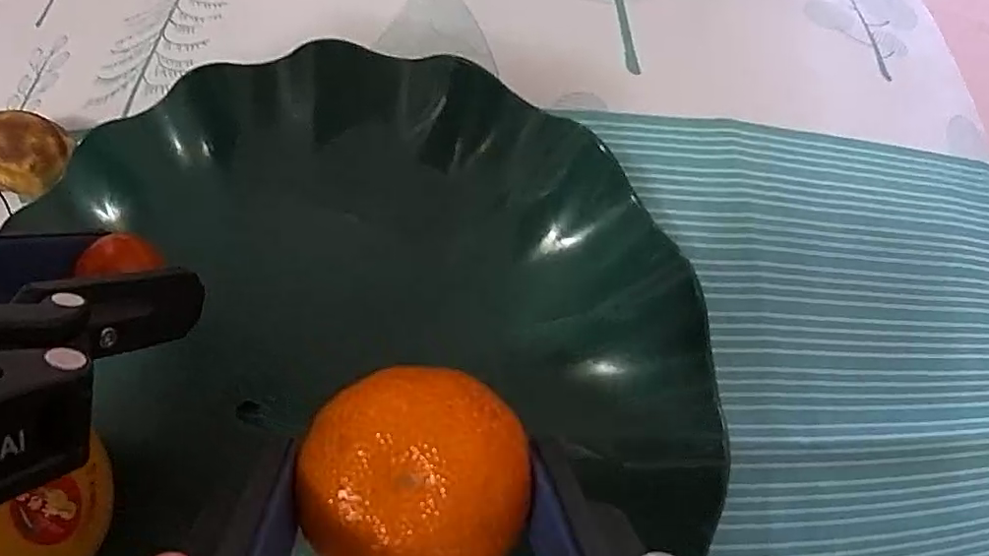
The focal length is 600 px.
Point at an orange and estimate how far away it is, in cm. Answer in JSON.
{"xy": [410, 486], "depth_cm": 9.9}
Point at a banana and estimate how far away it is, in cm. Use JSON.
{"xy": [17, 153], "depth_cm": 20.1}
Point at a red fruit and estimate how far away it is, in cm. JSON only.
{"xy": [121, 251], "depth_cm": 15.6}
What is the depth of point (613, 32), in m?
0.207
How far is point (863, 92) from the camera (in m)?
0.180
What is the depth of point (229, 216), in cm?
18.8
